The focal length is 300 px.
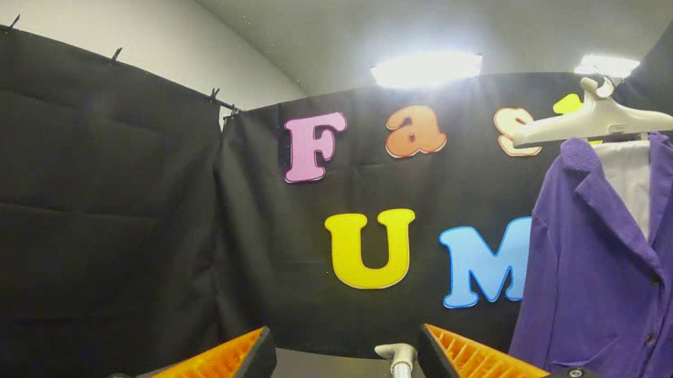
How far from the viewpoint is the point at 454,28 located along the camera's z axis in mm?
2282

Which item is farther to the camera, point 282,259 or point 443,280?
point 282,259

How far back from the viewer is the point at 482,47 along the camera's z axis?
2.504m

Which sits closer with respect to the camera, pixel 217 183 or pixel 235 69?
pixel 217 183

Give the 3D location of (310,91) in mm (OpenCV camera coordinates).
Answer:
(-317, -1368, 3483)

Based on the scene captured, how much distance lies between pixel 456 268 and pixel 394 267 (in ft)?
0.680

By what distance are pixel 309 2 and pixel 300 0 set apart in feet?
0.229

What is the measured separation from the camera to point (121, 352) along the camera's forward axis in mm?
649

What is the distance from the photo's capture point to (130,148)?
864mm

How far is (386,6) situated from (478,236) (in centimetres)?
225.7

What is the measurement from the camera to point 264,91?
2535 mm

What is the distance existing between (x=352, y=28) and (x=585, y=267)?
8.930 feet

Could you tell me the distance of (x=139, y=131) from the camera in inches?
35.71

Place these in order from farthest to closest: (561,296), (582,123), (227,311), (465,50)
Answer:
(465,50)
(227,311)
(582,123)
(561,296)

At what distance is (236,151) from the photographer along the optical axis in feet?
3.968

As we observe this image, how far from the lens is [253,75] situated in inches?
93.24

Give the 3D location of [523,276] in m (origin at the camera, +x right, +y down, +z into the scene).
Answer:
(0.572, 0.299, 0.749)
